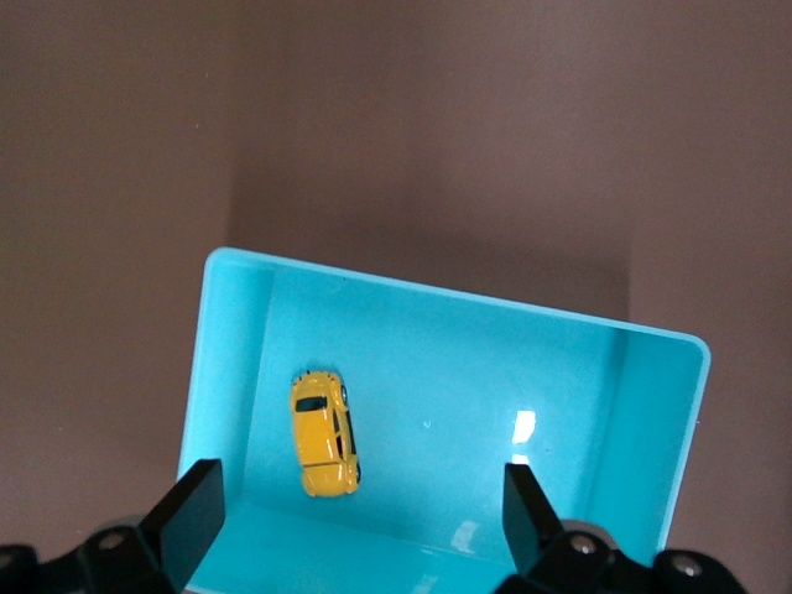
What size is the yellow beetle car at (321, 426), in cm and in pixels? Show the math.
True size ~ 10.3 cm
Opposite edges: (312, 372), (334, 495)
Size in the image = sqrt((334 - 312)**2 + (495 - 372)**2) = 125 px
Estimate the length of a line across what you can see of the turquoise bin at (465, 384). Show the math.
True size ~ 31.9 cm
Opposite edges: (187, 415), (673, 503)
Size in the image = sqrt((673 - 187)**2 + (503 - 415)**2) = 494 px
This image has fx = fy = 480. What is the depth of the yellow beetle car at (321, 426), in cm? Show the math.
Distance = focal length * true size / size in the image = 480 * 10.3 / 125 = 39.6 cm
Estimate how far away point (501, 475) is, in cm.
40.4
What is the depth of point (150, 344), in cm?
42.9
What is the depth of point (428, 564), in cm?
39.5
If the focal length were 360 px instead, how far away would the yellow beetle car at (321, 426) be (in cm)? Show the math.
Distance = focal length * true size / size in the image = 360 * 10.3 / 125 = 29.7 cm
